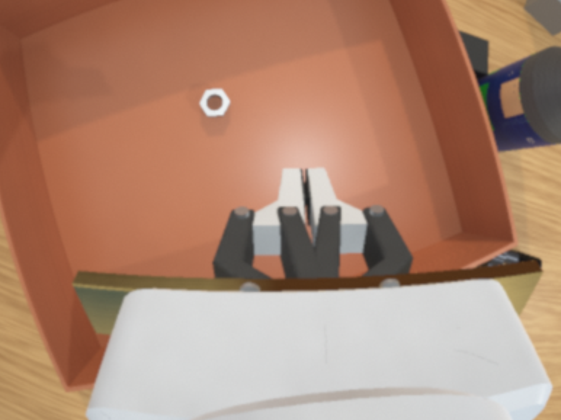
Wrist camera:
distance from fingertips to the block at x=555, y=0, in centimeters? About 26.6 cm from the block at x=555, y=0.
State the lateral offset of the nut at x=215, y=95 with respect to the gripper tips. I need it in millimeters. Probably 48 mm to the left.
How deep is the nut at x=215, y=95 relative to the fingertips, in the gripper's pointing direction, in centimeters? Estimated 9.8 cm.
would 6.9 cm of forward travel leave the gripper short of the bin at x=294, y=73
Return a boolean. true
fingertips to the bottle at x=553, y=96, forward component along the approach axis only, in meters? About 0.032 m, forward only.
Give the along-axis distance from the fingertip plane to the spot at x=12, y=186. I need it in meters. 0.026 m in the pointing direction.
